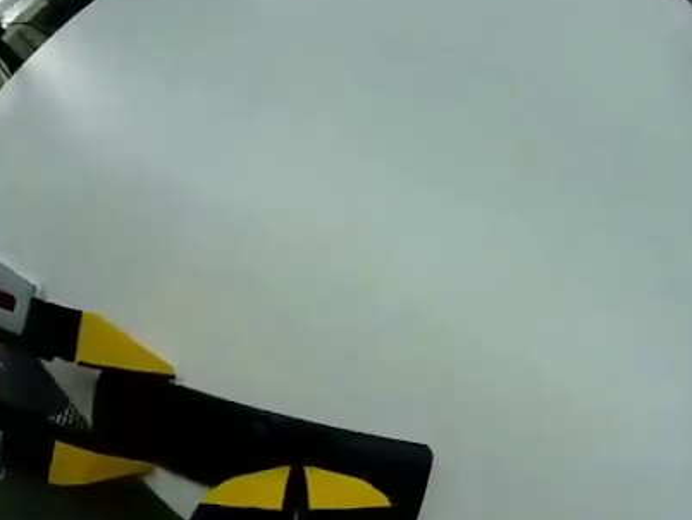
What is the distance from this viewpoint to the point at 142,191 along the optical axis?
196 millimetres

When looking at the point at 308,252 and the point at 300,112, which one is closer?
the point at 308,252

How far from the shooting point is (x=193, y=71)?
0.807 ft

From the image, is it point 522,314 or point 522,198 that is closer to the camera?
point 522,314

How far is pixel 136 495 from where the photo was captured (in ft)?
0.39

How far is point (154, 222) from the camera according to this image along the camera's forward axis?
0.18 meters

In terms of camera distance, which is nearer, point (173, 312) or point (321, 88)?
point (173, 312)

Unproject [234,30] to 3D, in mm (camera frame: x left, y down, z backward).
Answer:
(90, -209, -268)

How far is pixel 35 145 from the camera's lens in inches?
9.90

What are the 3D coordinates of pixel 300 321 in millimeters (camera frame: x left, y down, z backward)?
(19, 26, -154)

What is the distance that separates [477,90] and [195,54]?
0.23 m

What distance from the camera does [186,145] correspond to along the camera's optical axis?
20.7 cm

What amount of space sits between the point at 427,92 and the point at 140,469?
0.825 ft

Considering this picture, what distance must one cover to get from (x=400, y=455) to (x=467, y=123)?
174 mm

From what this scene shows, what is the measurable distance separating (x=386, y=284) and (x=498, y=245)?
5.7cm

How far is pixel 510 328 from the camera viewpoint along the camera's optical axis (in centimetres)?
14.4

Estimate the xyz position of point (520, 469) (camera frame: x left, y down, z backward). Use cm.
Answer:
(-7.5, 8.2, -11.9)

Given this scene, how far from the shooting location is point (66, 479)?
0.281 feet

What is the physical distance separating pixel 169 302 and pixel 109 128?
0.18 meters

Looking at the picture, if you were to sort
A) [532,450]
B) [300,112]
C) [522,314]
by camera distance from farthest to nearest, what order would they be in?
[300,112], [522,314], [532,450]

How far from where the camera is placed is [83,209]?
0.654 feet

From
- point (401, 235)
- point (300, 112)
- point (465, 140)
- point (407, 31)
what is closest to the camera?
point (401, 235)

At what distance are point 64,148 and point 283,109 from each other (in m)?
0.20
